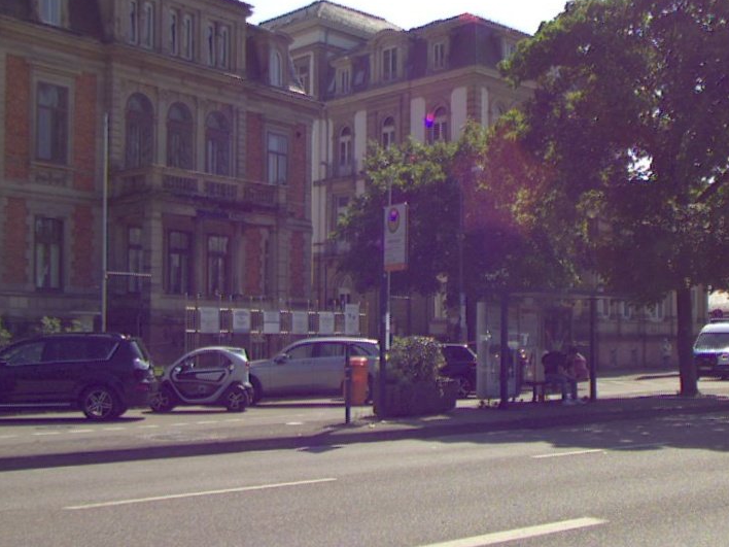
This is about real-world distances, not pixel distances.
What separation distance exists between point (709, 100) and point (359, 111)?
137 ft

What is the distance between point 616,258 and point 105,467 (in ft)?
51.9

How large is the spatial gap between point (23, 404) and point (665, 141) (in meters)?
14.5

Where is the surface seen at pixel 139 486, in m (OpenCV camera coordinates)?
(-2.21, 2.01, 9.94)

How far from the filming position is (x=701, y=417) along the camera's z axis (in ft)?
61.6

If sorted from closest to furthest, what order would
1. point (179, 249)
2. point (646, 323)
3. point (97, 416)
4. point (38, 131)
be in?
point (97, 416) < point (38, 131) < point (179, 249) < point (646, 323)

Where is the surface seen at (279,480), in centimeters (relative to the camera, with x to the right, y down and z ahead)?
(-87, 203, 1032)

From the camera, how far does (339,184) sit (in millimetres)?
61521

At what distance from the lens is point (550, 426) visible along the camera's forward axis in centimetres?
1756

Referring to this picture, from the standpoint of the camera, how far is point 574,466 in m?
11.2

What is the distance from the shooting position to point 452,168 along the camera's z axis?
4304 cm

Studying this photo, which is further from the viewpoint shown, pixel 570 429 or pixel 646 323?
pixel 646 323

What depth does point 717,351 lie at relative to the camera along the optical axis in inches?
1671

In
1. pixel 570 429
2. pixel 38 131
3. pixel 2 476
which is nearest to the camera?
pixel 2 476

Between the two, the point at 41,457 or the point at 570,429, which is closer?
the point at 41,457

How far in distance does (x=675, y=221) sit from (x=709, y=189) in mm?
1651

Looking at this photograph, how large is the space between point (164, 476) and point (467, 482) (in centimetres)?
326

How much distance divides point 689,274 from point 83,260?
19.4m

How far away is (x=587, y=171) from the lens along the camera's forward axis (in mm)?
27462

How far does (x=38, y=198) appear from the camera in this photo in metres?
32.3

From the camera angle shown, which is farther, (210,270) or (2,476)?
(210,270)

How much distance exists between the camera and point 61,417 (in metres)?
20.6

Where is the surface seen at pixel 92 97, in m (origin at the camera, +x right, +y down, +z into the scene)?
(-9.07, -5.61, 34.10)
